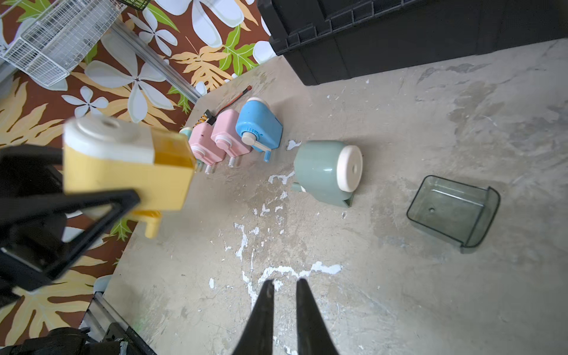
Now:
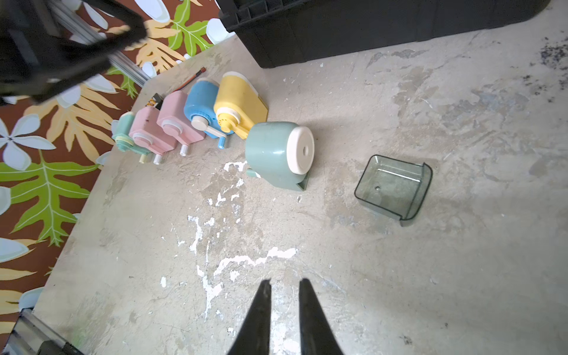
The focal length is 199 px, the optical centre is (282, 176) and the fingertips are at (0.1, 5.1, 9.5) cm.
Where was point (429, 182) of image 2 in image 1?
[496, 207]
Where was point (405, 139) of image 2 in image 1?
[463, 159]
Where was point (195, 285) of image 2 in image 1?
[240, 289]
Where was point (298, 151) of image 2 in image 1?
[348, 170]
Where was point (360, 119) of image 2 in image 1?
[411, 137]
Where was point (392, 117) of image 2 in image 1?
[447, 134]
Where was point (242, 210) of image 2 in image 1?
[286, 221]
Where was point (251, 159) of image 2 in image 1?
[300, 175]
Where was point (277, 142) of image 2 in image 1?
[327, 160]
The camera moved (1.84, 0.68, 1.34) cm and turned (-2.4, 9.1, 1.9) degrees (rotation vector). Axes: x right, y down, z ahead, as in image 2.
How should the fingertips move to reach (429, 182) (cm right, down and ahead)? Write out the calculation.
Match in image 1: (496, 207)
Lens distortion: small
Without the rotation = (496, 207) rotated by (2.4, -9.1, -1.9) degrees = (437, 189)
Shift in x = 437 − 429 = 8 px, too small to triangulate
Depth ≈ 19.6 cm
Right of the camera = (x − centre x) × depth ÷ focal length = (429 − 282) × 19.6 ÷ 199 = 14.5 cm
Down from the camera = (y − centre y) × depth ÷ focal length = (182 − 176) × 19.6 ÷ 199 = 0.6 cm
From the fingertips = (right, down, depth) − fingertips = (14.5, 0.6, 19.6) − (0.1, 5.1, 9.5) = (14.4, -4.5, 10.1) cm
Would the fingertips close on that exact spot? no
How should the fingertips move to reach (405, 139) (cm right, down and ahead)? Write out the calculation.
Match in image 1: (463, 159)
Lens distortion: small
Without the rotation = (463, 159) rotated by (2.4, -9.1, -1.9) degrees = (412, 148)
Shift in y = 148 − 139 = 9 px, too small to triangulate
Depth ≈ 23.2 cm
Right of the camera ≈ 14.3 cm
Down from the camera ≈ -4.1 cm
From the fingertips = (right, down, depth) − fingertips = (14.3, -4.1, 23.2) − (0.1, 5.1, 9.5) = (14.2, -9.2, 13.7) cm
Would the fingertips close on that exact spot? no
